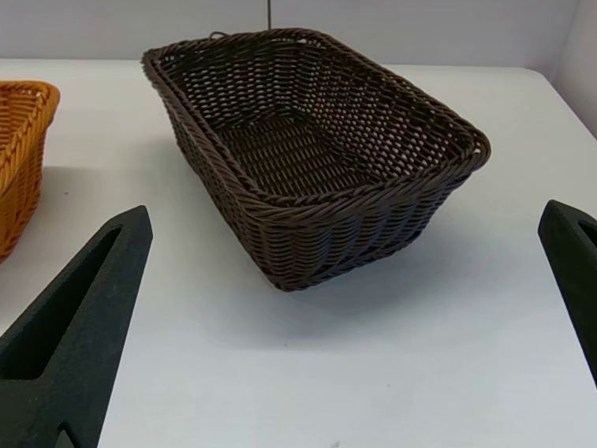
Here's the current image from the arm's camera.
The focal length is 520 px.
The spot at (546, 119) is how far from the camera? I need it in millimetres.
Maybe 657mm.

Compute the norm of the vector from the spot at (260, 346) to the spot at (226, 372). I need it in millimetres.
Approximately 32mm.

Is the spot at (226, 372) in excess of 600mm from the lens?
no

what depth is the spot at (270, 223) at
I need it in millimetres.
It's roughly 327mm from the lens.

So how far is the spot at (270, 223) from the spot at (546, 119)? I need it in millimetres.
Best guess: 483mm.

